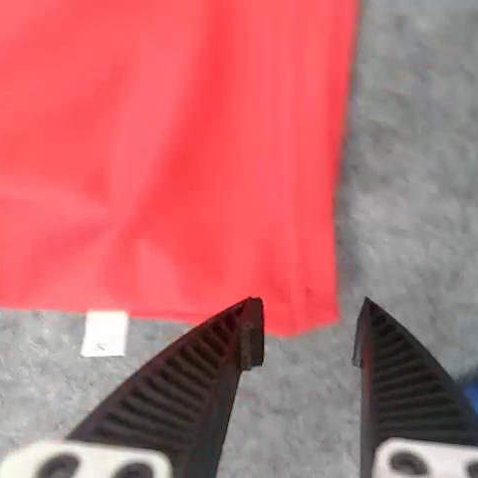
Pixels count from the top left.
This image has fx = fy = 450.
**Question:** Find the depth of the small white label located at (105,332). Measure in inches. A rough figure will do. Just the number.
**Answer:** 7

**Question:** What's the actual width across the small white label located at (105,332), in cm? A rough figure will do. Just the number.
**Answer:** 2

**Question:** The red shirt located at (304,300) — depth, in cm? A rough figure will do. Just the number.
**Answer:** 18

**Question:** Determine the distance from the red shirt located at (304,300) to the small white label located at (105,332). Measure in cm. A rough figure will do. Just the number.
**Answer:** 8

